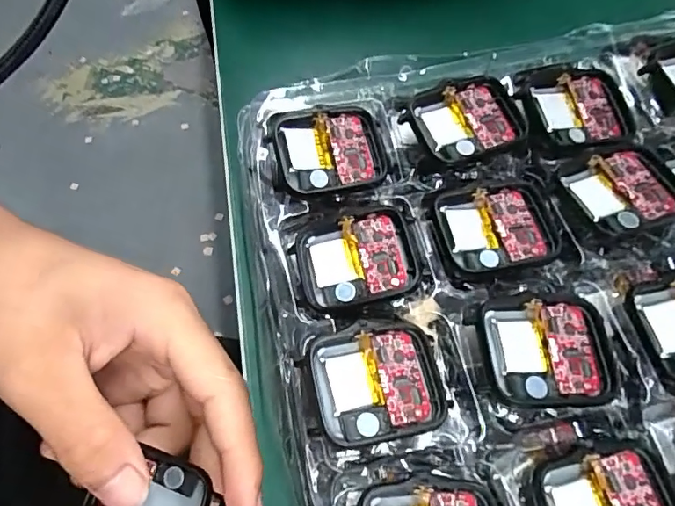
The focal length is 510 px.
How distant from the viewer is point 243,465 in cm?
16.9

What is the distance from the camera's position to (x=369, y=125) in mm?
217

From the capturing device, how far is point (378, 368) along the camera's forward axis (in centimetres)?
17.5

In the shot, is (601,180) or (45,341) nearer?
(45,341)

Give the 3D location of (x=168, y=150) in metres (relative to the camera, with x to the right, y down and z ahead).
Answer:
(-0.385, -0.233, 1.121)

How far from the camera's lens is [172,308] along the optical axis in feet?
0.599

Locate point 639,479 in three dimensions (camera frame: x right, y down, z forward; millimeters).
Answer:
(94, 71, 167)

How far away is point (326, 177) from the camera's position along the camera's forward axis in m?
0.204

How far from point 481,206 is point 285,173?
0.264 feet

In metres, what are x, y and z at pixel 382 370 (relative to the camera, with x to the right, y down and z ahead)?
(0.015, 0.040, 0.175)

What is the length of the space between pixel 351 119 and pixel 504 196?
7.0cm

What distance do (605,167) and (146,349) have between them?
19.3 centimetres

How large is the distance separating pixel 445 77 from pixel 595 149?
0.223 ft

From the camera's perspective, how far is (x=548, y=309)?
0.603 feet

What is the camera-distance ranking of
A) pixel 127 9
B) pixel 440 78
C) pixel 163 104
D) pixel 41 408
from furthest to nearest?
pixel 127 9
pixel 163 104
pixel 440 78
pixel 41 408

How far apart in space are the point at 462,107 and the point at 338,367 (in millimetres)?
124

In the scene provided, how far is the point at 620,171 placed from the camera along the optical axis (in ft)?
0.692

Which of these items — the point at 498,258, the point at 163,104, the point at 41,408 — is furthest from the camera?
the point at 163,104

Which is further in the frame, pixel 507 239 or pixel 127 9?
pixel 127 9

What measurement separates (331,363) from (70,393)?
3.52 inches

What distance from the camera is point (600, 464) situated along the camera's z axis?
16.7 cm

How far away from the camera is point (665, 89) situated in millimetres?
233
